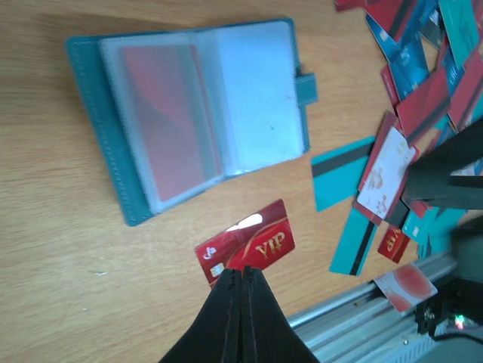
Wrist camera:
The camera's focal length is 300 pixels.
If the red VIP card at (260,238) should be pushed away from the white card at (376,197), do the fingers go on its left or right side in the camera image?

right

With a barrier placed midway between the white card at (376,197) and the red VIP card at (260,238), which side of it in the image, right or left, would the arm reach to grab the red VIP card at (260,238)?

left

